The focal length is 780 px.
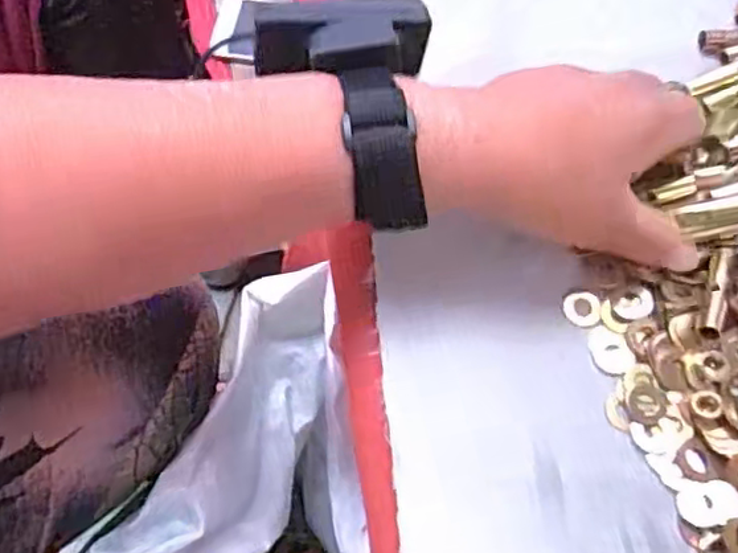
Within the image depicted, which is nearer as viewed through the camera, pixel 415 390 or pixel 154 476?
pixel 415 390

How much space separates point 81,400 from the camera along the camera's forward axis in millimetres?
362

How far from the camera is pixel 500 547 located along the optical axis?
0.298 metres

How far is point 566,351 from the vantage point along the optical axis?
0.336 m

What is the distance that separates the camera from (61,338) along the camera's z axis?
34.9 cm

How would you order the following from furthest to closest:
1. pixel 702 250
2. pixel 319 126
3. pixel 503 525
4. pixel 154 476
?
pixel 154 476 > pixel 702 250 > pixel 503 525 > pixel 319 126

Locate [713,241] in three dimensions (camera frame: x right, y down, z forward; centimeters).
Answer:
(14.7, -1.5, 33.9)

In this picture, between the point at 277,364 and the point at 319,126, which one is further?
the point at 277,364

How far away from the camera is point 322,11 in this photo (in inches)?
11.76

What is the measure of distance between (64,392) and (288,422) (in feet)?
0.646

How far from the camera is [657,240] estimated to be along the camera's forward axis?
325mm

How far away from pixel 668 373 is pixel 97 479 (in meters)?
0.277

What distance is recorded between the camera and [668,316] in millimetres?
330

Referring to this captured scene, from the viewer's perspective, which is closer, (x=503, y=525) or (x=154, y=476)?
(x=503, y=525)

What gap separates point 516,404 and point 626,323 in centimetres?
5.9

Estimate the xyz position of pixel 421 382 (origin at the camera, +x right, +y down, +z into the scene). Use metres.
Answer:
(0.022, 0.044, 0.326)

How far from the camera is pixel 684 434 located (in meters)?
0.315

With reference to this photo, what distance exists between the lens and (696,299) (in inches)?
12.91

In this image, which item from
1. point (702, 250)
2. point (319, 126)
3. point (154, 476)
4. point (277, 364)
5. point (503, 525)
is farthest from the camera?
point (277, 364)

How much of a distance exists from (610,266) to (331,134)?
0.473 feet

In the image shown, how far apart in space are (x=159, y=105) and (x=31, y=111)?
4.5 centimetres

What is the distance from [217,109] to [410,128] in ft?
0.233

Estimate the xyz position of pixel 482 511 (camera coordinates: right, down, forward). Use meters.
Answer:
(0.043, 0.090, 0.305)
